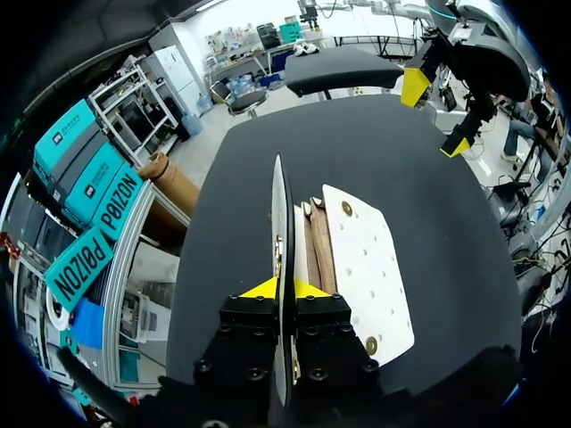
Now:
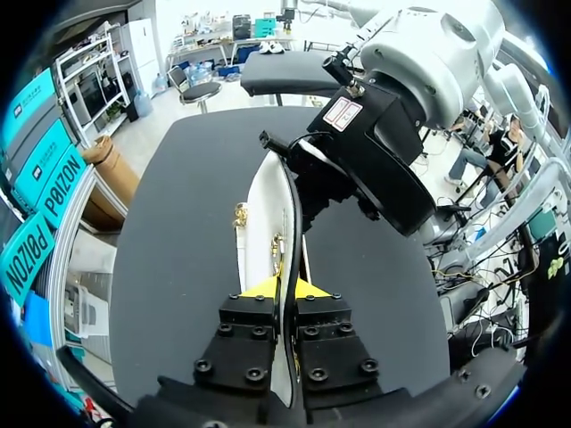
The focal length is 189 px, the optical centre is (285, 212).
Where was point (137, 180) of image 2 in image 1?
[198, 191]
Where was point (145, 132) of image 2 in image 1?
[200, 149]
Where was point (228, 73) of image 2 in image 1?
[270, 82]
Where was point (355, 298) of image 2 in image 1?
[439, 284]
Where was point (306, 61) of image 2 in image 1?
[342, 55]
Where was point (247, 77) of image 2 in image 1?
[292, 78]
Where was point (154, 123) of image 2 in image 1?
[207, 139]
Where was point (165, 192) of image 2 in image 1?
[230, 193]
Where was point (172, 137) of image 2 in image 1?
[230, 143]
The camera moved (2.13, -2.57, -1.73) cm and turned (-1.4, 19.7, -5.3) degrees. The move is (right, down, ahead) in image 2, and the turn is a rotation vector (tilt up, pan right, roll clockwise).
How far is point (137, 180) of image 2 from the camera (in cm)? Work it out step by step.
Same point in image 1: (198, 191)
Lens distortion: too large to triangulate
Depth ~ 86.8 cm
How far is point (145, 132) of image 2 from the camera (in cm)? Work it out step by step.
Same point in image 1: (200, 149)
Lens distortion: too large to triangulate
Depth ~ 202.0 cm
